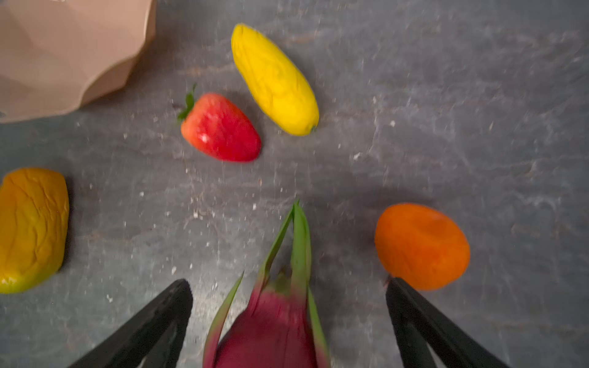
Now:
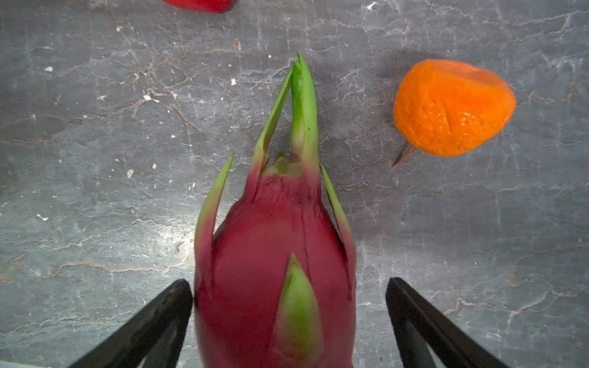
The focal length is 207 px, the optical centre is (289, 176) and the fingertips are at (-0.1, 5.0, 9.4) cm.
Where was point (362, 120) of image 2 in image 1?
[353, 241]
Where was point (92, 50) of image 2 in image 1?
[168, 183]
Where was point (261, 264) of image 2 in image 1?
out of view
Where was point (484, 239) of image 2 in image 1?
out of view
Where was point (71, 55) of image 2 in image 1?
[156, 186]
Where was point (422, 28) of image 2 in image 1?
[399, 171]
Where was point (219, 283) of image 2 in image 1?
out of view
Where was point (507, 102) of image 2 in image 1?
[459, 255]
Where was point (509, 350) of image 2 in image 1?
out of view
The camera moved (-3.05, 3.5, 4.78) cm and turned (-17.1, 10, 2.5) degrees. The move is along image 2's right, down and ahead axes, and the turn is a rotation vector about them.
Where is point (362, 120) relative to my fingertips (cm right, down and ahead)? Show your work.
In image 1: (353, 241)
Lens distortion: small, but non-square pixels can throw off triangulation
Estimated depth ≈ 15.6 cm
Right of the camera ≈ 5.5 cm
Down from the camera ≈ -4.0 cm
Offset = (right, down, depth) - fingertips = (5.5, -4.0, 15.6) - (-0.1, 5.0, 9.4) = (5.6, -9.0, 6.2) cm
Would closing now pinch that exact spot? no
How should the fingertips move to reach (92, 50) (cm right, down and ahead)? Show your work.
In image 1: (168, 183)
Lens distortion: small, but non-square pixels can throw off triangulation
Estimated depth ≈ 14.9 cm
Right of the camera ≈ -14.3 cm
Down from the camera ≈ -8.5 cm
Offset = (right, down, depth) - fingertips = (-14.3, -8.5, 14.9) - (-0.1, 5.0, 9.4) = (-14.2, -13.5, 5.5) cm
Would closing now pinch that exact spot? no
